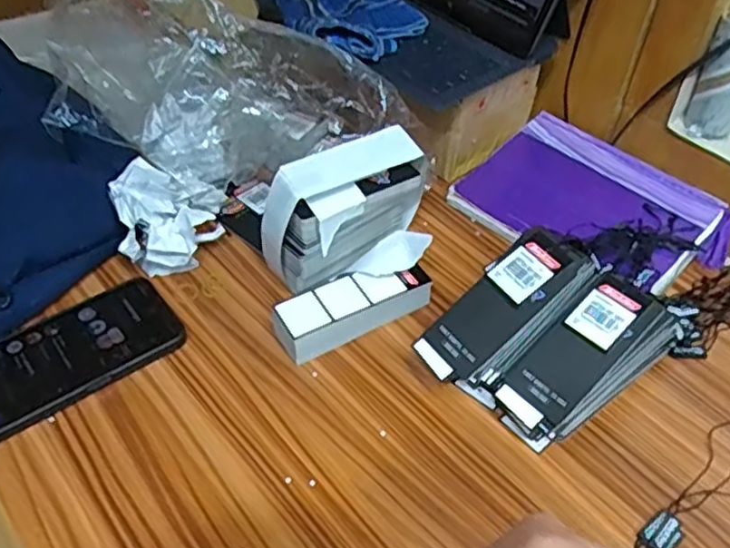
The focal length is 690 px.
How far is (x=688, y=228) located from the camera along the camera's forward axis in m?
0.60

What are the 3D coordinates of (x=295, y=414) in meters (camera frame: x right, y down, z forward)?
(-0.049, 0.099, 0.483)

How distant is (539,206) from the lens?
63.8cm

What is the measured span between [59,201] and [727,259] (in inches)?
22.58

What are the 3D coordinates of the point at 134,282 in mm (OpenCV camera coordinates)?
(-186, 7, 554)

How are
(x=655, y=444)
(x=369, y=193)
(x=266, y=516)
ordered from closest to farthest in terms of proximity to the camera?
(x=266, y=516) < (x=655, y=444) < (x=369, y=193)

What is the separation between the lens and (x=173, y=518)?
1.413ft

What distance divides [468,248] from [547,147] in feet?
0.49

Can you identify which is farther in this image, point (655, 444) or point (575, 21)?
point (575, 21)

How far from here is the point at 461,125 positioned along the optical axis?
63.1 cm

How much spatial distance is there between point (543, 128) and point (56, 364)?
499mm

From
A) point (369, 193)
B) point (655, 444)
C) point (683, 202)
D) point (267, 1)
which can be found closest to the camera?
point (655, 444)

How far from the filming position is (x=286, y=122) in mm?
646

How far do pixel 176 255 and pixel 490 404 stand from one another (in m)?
0.27

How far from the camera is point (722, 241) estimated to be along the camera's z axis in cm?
60.1

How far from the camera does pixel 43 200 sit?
552 mm

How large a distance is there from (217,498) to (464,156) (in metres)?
0.39

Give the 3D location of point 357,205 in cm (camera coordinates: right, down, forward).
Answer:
(-0.6, -5.3, 53.1)

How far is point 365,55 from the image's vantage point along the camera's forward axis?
1.939 ft

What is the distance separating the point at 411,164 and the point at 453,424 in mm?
204

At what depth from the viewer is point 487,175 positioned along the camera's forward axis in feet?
2.20

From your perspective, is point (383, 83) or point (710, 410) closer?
point (710, 410)

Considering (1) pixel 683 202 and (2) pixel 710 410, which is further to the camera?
(1) pixel 683 202
